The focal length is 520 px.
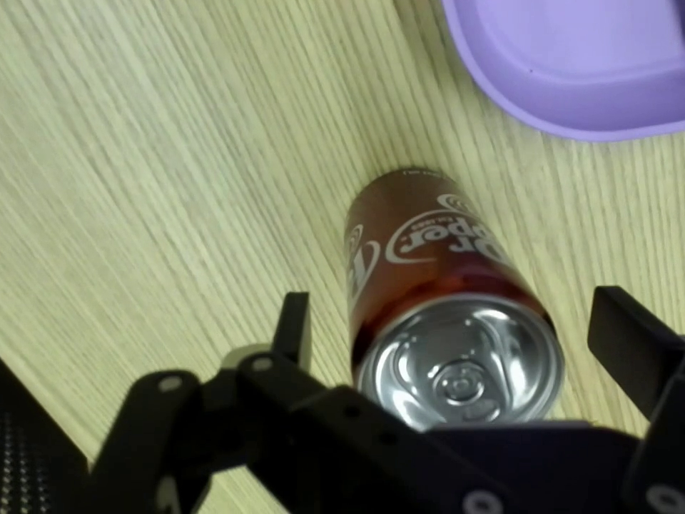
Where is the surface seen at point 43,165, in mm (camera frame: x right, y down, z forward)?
(-122, -37, 214)

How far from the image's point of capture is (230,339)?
10.00 inches

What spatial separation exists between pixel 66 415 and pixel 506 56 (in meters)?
0.270

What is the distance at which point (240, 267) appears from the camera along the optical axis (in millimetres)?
237

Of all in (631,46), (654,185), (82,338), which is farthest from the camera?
(82,338)

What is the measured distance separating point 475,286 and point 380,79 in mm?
107

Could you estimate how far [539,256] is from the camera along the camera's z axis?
0.237m

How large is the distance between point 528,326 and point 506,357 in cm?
1.0

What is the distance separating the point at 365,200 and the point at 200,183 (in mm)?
71

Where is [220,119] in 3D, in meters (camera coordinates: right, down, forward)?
(-0.048, -0.055, 0.208)

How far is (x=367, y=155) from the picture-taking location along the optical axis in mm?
215

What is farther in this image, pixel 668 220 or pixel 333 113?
pixel 668 220

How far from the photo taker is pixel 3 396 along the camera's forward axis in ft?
1.778

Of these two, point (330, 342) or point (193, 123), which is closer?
point (193, 123)

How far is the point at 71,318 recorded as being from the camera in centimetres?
24.7

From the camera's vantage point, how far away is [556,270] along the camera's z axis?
24.0 centimetres

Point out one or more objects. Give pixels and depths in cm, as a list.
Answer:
- can (427,265): 14.0 cm

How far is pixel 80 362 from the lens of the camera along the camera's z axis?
25.8cm
